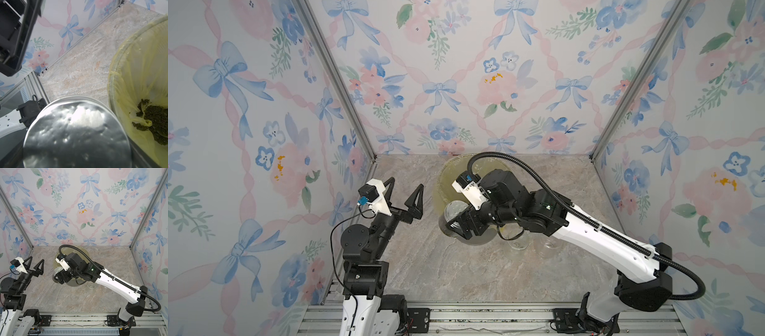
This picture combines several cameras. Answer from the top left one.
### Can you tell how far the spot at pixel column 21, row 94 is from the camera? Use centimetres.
Looks like 55.7 centimetres.

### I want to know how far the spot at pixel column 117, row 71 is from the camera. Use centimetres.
Close to 16.1 centimetres.

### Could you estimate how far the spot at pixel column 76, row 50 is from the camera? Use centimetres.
Estimated at 56.7 centimetres.

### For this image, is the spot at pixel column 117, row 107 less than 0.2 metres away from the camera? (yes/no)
yes

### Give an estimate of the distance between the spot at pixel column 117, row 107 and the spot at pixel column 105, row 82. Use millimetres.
I'd say 317 millimetres.

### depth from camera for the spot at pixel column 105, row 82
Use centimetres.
Roughly 44.9 centimetres from the viewpoint.

